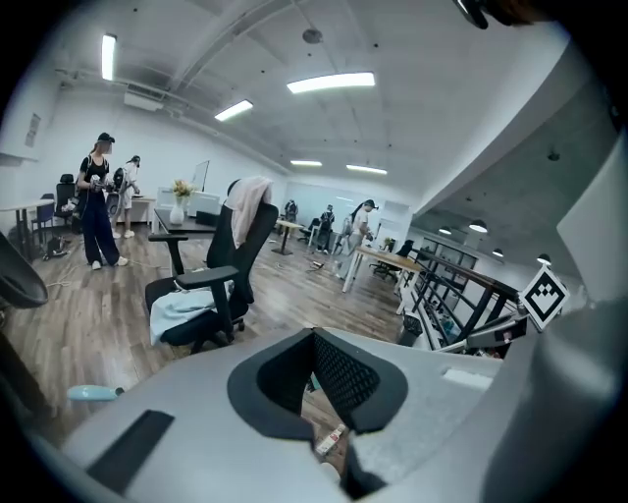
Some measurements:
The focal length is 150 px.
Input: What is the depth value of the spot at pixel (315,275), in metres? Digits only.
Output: 2.713
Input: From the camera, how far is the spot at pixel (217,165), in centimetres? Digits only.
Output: 359.1
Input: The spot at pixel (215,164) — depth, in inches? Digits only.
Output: 139.1
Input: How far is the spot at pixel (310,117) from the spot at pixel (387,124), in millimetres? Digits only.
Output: 1938
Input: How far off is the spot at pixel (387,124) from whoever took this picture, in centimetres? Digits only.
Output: 257.6
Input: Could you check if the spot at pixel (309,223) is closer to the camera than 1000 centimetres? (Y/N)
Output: Y
